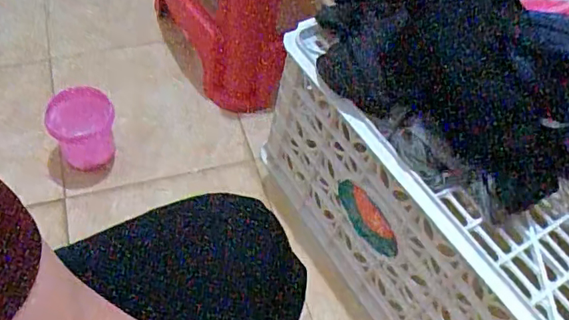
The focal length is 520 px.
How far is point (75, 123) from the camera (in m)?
0.814
